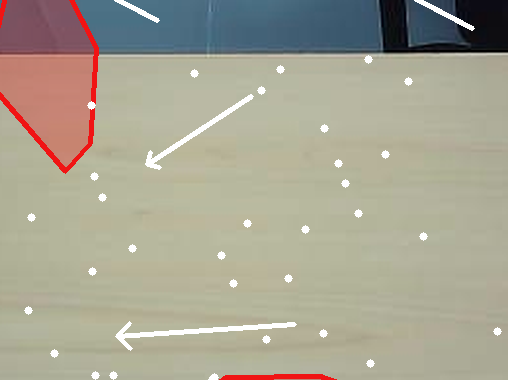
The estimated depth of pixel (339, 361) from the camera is 384 mm.
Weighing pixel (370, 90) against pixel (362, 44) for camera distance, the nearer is pixel (370, 90).
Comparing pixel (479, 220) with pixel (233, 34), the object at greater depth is pixel (233, 34).
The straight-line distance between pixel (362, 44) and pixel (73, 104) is 1334 mm.
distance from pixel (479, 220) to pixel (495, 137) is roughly 112 mm
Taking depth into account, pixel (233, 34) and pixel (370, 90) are 1255 mm apart.
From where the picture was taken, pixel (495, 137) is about 583 mm away.
